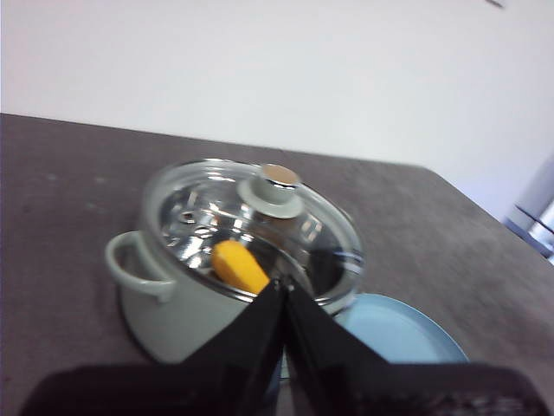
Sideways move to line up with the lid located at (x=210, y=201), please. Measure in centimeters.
8.3 cm left
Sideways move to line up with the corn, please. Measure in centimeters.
5.1 cm left
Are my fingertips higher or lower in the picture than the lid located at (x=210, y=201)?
lower
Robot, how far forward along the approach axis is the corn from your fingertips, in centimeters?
~26.0 cm
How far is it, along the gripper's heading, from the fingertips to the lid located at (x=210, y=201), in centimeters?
~30.8 cm
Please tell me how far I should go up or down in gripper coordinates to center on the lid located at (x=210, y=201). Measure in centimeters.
7.8 cm down
